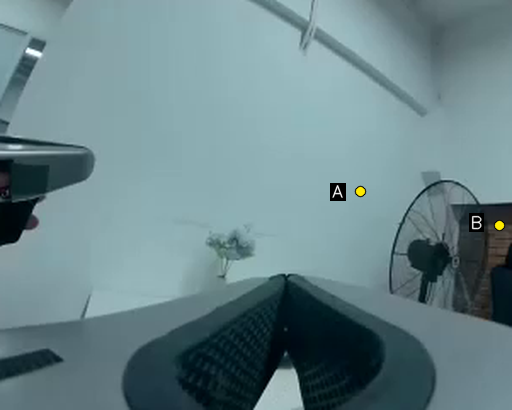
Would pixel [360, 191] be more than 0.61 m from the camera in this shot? Yes.
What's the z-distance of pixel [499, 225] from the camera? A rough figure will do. 1.3 m.
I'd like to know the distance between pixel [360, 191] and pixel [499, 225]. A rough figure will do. 1.1 m.
